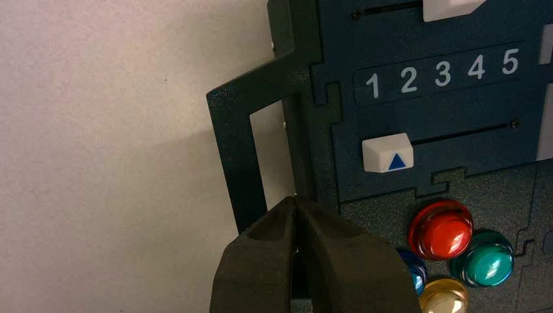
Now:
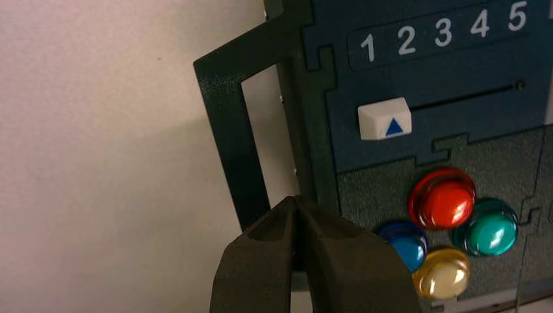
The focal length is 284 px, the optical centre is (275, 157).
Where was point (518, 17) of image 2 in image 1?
[510, 63]
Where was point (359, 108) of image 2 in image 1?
[363, 142]
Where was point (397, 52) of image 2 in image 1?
[400, 90]
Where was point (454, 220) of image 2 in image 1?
[451, 251]
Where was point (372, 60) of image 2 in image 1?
[376, 97]
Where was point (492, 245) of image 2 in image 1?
[488, 276]
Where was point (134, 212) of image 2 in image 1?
[133, 230]
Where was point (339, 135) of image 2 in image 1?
[343, 167]
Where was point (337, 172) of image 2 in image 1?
[340, 201]
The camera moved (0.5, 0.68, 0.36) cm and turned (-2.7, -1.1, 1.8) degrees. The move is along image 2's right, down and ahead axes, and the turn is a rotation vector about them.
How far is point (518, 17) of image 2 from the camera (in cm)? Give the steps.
Same point in image 1: (510, 63)
Lens distortion: small
Corrected for the turn = (510, 63) rotated by (2.7, 1.1, -1.8) degrees = (520, 38)
Disparity in y = 38 - 17 = 21 px
Pixels from centre = 38 - 157 = -119 px
Depth = (focal length * move down - pixels from centre * move ahead) / disparity = (284 * 0.68 - (-119) * 0.36) / 21 = (193.12 - (-42.84)) / 21 = 235.96 / 21 = 11.2 cm
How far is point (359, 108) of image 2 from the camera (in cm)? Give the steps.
Same point in image 1: (363, 142)
Lens distortion: small
Corrected for the turn = (363, 142) rotated by (2.7, 1.1, -1.8) degrees = (369, 126)
Disparity in y = 126 - 108 = 18 px
Pixels from centre = 126 - 157 = -31 px
Depth = (focal length * move down - pixels from centre * move ahead) / disparity = (284 * 0.68 - (-31) * 0.36) / 18 = (193.12 - (-11.16)) / 18 = 204.28 / 18 = 11.3 cm
